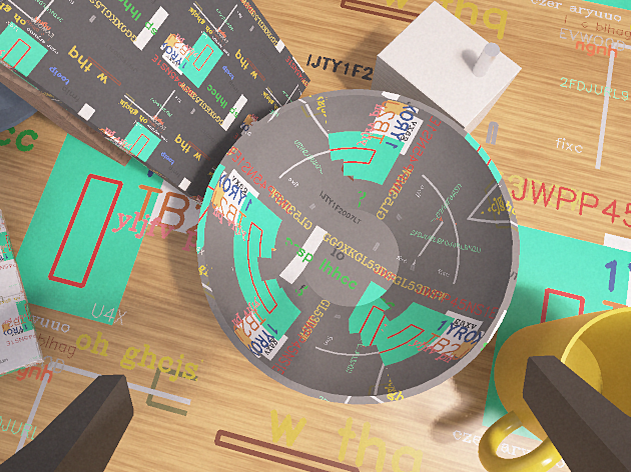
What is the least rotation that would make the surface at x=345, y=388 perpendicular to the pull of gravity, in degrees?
71
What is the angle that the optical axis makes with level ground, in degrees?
77
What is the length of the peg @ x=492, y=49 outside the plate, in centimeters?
2.0
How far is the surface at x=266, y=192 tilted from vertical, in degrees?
35
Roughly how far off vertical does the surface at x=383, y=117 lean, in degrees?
27
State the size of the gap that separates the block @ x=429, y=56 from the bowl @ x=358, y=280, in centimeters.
0.7
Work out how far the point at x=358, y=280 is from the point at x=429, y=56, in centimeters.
15.2
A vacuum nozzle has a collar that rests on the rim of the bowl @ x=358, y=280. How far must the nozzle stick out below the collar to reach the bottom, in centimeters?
7.2
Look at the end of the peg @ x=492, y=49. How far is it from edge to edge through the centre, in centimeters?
0.9
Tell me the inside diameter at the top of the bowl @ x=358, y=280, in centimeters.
16.8
